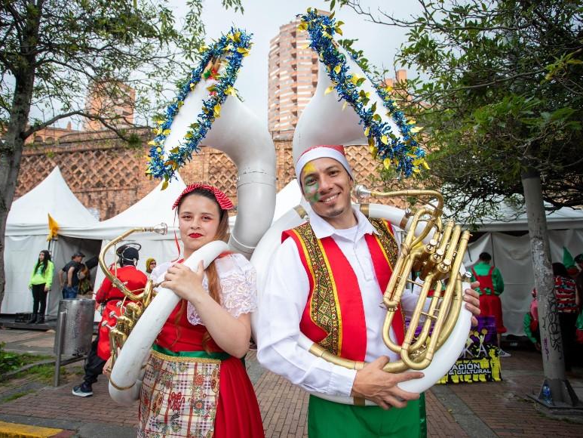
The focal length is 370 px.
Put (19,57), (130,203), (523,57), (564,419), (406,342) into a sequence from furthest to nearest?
(130,203)
(19,57)
(564,419)
(523,57)
(406,342)

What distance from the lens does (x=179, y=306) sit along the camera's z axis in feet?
5.64

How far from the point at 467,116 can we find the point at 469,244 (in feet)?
15.9

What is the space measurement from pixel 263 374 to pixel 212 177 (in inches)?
281

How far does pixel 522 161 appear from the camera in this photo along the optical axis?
3.49 m

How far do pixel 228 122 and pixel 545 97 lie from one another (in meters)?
2.70

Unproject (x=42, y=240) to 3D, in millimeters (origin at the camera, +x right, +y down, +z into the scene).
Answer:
(-6015, 520, 8954)

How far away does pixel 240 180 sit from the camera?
88.4 inches

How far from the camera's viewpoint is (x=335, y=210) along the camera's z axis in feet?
5.59

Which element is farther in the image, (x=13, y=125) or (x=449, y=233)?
(x=13, y=125)

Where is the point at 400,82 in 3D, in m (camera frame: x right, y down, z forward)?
(1.10, -1.38, 3.76)

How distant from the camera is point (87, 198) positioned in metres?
12.2

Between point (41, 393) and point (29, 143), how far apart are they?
479 cm

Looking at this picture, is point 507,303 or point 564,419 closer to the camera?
point 564,419

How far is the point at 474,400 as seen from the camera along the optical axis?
4.46m

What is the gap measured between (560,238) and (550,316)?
3.96 meters

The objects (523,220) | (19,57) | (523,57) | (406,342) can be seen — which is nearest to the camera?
(406,342)

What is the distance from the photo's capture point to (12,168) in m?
5.23

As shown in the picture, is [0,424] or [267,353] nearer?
[267,353]

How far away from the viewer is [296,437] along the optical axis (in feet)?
11.6

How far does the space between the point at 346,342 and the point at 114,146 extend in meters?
12.3

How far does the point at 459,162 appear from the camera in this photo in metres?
5.32

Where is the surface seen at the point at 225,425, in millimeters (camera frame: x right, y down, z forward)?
(-294, 912, 1639)
